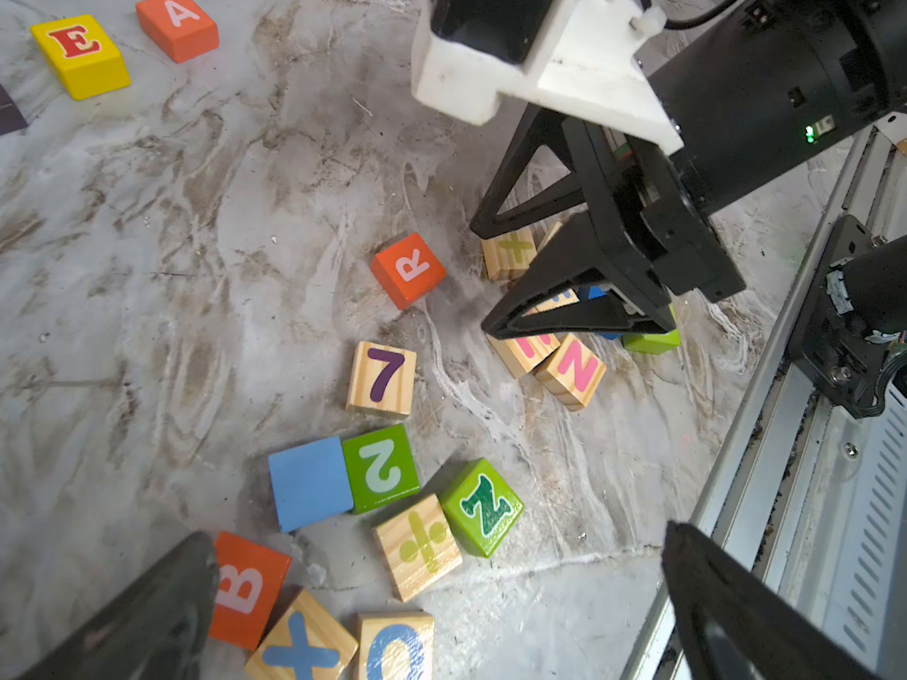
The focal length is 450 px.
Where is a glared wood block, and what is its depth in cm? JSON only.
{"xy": [419, 548], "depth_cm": 19.1}
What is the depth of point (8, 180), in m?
0.21
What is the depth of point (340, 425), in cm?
21.3
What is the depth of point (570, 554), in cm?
22.6
